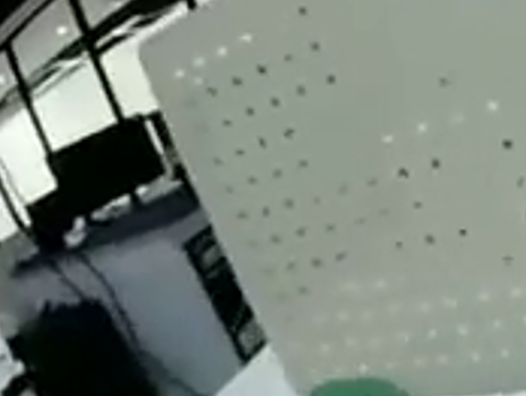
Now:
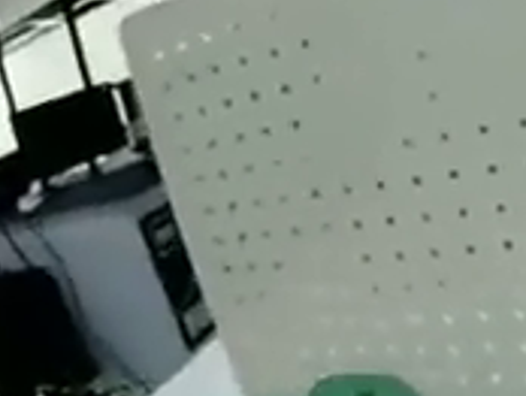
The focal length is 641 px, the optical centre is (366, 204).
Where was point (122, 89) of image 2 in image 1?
[153, 119]
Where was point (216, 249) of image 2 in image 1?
[253, 253]
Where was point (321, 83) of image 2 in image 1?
[336, 82]
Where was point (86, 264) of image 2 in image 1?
[136, 292]
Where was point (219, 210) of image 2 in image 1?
[252, 214]
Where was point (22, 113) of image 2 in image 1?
[58, 153]
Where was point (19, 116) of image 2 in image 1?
[55, 156]
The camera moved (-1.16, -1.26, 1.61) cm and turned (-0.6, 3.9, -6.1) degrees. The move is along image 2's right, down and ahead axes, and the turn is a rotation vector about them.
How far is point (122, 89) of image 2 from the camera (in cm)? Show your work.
In image 1: (153, 119)
Lens distortion: too large to triangulate
Depth by eye ≈ 417.7 cm
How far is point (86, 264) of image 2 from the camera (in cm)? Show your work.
In image 1: (136, 292)
Lens distortion: too large to triangulate
Depth by eye ≈ 227.3 cm
